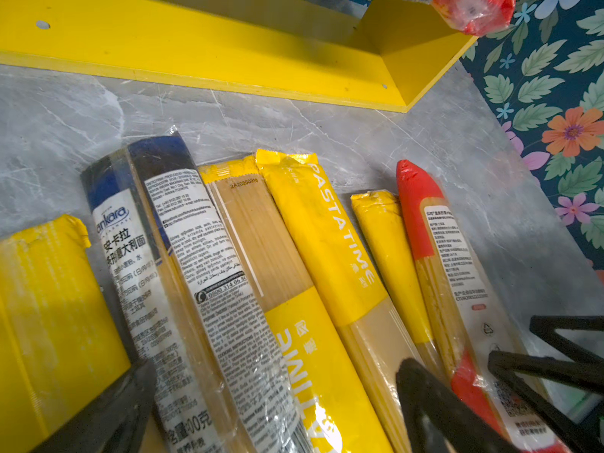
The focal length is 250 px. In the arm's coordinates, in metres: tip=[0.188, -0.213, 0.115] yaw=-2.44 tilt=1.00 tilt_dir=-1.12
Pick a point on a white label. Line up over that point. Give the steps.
White label: at (531, 436)
Going straight down, the gripper lands at: (235, 374)
Gap right in the image ≈ 0.218 m
Gap up in the image ≈ -0.040 m
Image right, in the arm's axes = (cos(yaw), sin(yaw)) = (cos(-2.44), sin(-2.44)) = (-0.764, -0.645)
Image up, in the arm's axes = (-sin(yaw), cos(yaw)) = (0.645, -0.764)
Move = gap right × image right + gap up × image up = 0.218 × (-0.764, -0.645) + (-0.040) × (0.645, -0.764) = (-0.192, -0.110) m
Goal = tip + move = (0.188, -0.213) + (-0.192, -0.110) = (-0.004, -0.323) m
Distance to move = √((-0.192)² + (-0.110)²) = 0.221 m
Lined up before the move (within 0.02 m)? 0.221 ≥ 0.02, so no
